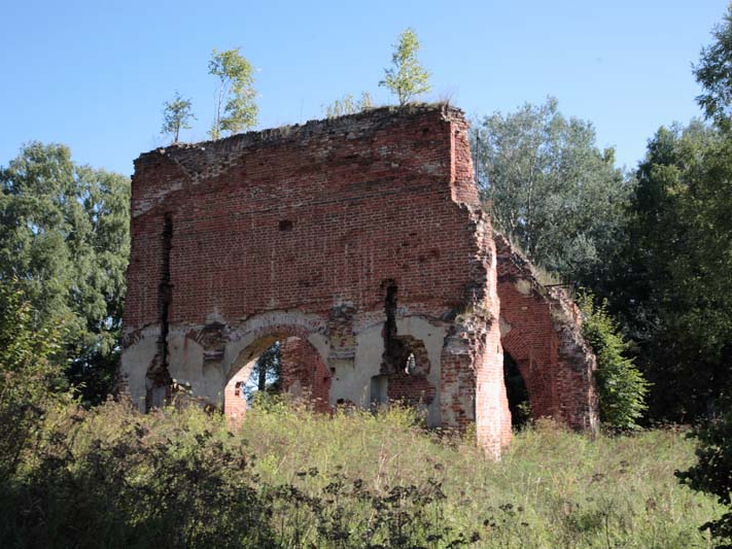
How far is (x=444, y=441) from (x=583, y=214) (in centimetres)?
2258

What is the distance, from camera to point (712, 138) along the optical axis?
25.3m

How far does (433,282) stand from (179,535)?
752 centimetres

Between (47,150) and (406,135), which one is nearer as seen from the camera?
(406,135)

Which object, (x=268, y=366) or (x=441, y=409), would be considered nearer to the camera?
(x=441, y=409)

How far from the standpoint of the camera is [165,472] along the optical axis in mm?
6493

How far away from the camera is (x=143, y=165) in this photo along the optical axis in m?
15.7

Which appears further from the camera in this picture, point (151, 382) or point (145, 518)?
point (151, 382)

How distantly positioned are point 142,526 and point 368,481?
8.39 ft

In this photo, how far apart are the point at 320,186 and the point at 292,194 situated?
542mm

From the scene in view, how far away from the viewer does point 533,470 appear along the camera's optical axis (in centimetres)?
1033

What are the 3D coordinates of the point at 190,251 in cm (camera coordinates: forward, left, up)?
(1477, 316, 41)

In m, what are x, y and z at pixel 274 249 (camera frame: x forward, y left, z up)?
(14.00, 1.57, 0.42)

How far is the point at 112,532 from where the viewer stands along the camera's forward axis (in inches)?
227

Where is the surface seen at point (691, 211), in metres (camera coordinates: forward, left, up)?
(19.84, -7.96, 1.54)

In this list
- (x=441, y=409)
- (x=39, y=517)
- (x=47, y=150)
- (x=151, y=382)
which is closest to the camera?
(x=39, y=517)

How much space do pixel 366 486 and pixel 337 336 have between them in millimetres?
5605

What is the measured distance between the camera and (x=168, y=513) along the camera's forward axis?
19.8 feet

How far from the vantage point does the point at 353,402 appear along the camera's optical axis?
12762 millimetres

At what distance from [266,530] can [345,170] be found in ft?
27.9

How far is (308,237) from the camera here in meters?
13.8

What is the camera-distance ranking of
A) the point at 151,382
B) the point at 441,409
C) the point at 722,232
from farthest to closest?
the point at 722,232
the point at 151,382
the point at 441,409

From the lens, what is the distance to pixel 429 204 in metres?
12.9
